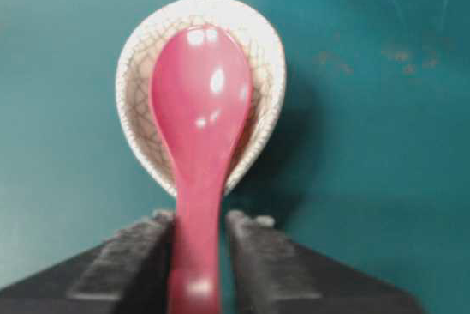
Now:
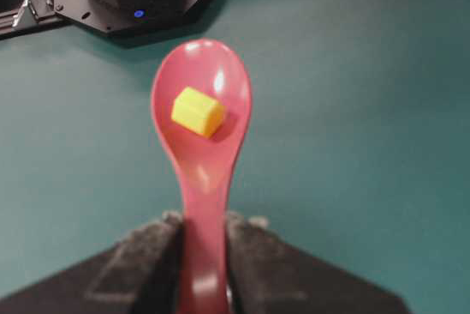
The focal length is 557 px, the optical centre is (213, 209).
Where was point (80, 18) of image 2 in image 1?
out of view
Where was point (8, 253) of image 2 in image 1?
out of view
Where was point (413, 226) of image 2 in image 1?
out of view
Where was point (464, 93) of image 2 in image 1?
out of view
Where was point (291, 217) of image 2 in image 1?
out of view
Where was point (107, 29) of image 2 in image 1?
out of view
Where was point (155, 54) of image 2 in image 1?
out of view
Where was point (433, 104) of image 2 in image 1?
out of view
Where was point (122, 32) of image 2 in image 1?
out of view
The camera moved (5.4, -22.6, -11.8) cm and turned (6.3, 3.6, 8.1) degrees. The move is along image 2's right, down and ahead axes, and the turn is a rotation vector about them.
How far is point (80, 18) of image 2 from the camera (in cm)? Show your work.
In image 1: out of view, so can't triangulate
Depth by eye: about 58.7 cm
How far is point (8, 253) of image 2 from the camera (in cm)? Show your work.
In image 1: out of view, so can't triangulate
Depth by eye: about 47.5 cm
